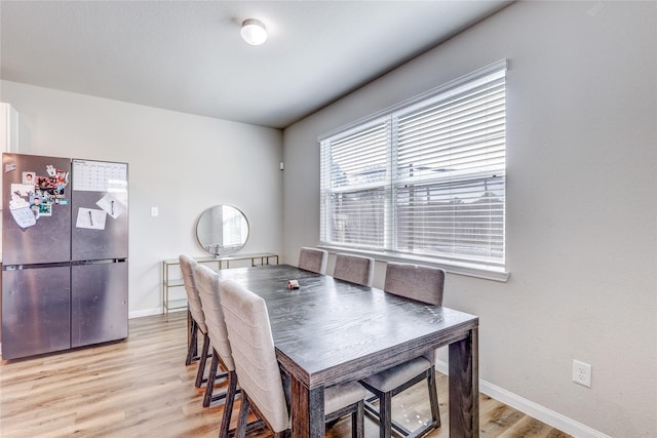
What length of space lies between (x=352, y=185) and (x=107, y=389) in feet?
9.02

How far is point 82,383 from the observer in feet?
7.33

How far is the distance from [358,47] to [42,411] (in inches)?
131

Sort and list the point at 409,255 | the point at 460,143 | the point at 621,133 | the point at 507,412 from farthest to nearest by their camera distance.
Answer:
the point at 409,255
the point at 460,143
the point at 507,412
the point at 621,133

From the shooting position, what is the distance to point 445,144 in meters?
2.39

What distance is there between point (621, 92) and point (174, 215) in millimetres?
4278

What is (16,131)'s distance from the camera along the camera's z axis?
293 cm

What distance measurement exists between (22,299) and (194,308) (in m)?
1.74

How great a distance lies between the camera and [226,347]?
155cm

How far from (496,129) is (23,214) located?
3.80 meters

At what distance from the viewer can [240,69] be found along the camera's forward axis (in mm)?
2805

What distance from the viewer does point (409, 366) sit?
155 cm

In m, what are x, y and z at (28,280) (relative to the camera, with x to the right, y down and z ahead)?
(-2.57, 0.53, 2.60)

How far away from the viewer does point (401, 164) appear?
2.78 m

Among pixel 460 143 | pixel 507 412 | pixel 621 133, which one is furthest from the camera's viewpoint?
pixel 460 143

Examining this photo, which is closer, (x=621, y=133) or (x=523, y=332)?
(x=621, y=133)

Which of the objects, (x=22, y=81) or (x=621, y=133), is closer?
(x=621, y=133)

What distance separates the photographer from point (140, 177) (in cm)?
372

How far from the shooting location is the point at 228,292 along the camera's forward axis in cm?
125

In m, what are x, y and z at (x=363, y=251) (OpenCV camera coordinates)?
(0.37, 0.34, 3.17)

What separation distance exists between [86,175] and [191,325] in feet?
5.68

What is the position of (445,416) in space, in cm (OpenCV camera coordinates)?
(71, 121, 185)
